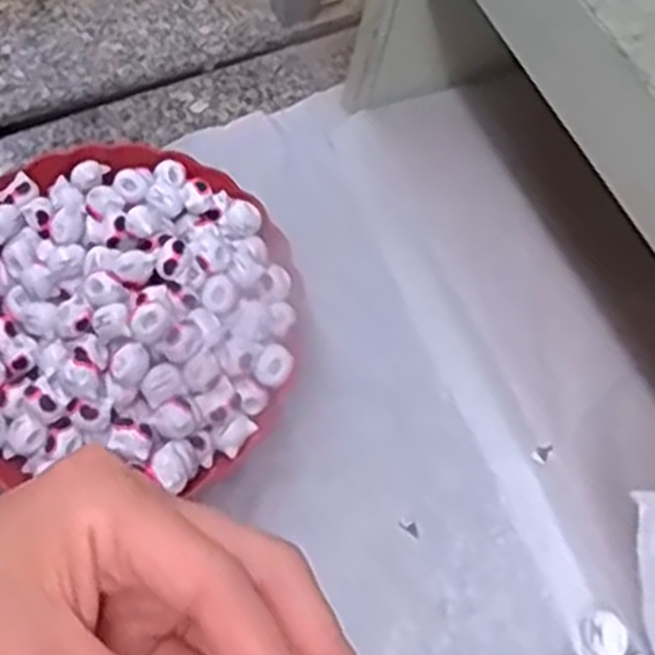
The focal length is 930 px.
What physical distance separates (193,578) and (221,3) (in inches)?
24.72

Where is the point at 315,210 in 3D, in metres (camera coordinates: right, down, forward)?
(-0.009, -0.084, 0.675)

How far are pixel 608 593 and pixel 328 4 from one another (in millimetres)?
467

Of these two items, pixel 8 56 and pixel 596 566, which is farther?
pixel 8 56

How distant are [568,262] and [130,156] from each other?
0.302m

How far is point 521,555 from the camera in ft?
2.022

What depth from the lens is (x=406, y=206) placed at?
0.676 m

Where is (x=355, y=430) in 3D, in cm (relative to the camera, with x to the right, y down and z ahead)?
(1.5, 6.3, 62.7)

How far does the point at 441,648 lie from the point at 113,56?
1.550 ft

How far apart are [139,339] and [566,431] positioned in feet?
0.893

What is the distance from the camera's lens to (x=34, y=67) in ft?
2.295

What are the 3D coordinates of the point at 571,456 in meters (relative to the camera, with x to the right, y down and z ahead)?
(0.144, 0.074, 0.628)

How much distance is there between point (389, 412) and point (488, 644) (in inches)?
5.46

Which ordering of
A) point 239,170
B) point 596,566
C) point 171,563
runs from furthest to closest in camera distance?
point 239,170 → point 596,566 → point 171,563

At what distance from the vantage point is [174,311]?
580 millimetres

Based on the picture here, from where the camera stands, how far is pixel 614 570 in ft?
1.985

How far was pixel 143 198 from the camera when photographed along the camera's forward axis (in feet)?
1.964

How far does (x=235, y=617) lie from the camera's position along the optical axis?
211 mm

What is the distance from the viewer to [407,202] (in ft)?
2.224

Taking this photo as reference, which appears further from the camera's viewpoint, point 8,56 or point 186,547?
point 8,56

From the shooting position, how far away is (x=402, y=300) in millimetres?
659

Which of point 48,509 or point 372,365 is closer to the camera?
point 48,509

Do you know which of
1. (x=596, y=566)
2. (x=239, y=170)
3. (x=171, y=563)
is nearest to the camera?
(x=171, y=563)
